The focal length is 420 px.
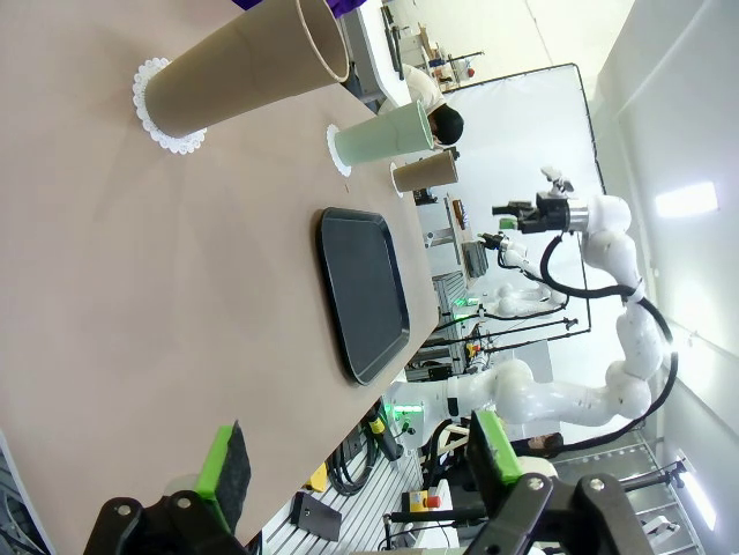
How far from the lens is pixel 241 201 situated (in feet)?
1.356

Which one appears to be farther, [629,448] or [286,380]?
[629,448]

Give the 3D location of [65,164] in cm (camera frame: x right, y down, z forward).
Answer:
(-19.4, -8.0, 21.8)

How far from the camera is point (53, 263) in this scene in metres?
0.204

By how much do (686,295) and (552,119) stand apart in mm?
1806

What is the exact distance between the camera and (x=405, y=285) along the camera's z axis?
994 mm

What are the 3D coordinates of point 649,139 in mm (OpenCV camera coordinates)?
(2492, -1280, 2883)

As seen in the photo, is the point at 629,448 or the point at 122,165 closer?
the point at 122,165

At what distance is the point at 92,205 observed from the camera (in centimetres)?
23.9

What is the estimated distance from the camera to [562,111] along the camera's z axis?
2674mm

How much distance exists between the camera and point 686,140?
7.708ft

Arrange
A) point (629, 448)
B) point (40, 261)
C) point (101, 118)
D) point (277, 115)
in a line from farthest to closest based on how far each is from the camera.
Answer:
1. point (629, 448)
2. point (277, 115)
3. point (101, 118)
4. point (40, 261)

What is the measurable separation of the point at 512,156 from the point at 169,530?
315.1 cm

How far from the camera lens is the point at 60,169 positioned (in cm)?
21.3

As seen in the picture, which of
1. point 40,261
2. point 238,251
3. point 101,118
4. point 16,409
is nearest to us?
point 16,409

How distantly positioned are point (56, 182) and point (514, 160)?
305.9 centimetres

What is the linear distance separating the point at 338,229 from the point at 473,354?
1.971 m

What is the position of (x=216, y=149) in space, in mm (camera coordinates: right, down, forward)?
(-145, -136, 384)

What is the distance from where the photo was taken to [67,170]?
0.719 ft

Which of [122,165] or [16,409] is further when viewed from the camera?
[122,165]

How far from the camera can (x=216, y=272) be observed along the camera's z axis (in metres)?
0.356

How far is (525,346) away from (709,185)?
72.02 inches

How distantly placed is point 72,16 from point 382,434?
93.6 centimetres
